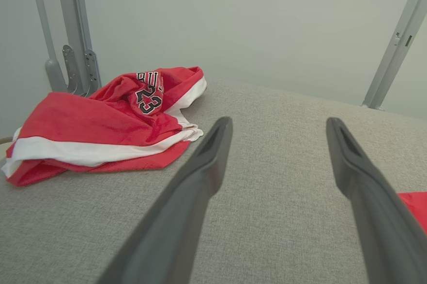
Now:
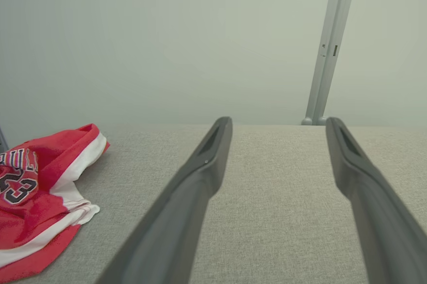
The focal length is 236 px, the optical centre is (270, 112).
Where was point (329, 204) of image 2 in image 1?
[395, 174]
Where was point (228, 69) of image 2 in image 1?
[299, 43]
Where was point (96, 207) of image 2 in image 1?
[201, 131]
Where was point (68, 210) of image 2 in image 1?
[181, 128]
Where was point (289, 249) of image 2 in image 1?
hidden
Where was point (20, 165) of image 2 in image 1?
[154, 84]
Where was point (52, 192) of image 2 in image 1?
[167, 113]
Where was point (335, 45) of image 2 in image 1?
[410, 35]
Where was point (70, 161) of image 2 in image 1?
[184, 91]
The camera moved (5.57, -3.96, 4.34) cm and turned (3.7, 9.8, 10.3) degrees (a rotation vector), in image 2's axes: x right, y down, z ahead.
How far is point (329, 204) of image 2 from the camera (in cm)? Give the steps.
In image 1: (395, 174)
Lens distortion: small
Corrected for the turn = (395, 174) rotated by (-3.7, -9.8, -10.3) degrees = (358, 167)
Shift in y = 167 - 204 = -37 px
Pixels from centre = 167 - 112 = 55 px
Depth = (focal length × move down - pixels from centre × move ahead) / shift = (236 × (-3.96) - 55 × 4.34) / (-37) = (-934.56 - 238.7) / (-37) = -1173.26 / (-37) = 31.7 cm
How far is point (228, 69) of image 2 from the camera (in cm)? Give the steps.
In image 1: (299, 43)
Lens distortion: small
Corrected for the turn = (299, 43) rotated by (-3.7, -9.8, -10.3) degrees = (247, 59)
Shift in x = 247 - 228 = 19 px
Pixels from centre = 247 - 270 = -23 px
Depth = (focal length × move right - pixels from centre × move ahead) / shift = (236 × 5.57 - (-23) × 4.34) / 19 = (1314.52 - (-99.82)) / 19 = 1414.34 / 19 = 74.4 cm
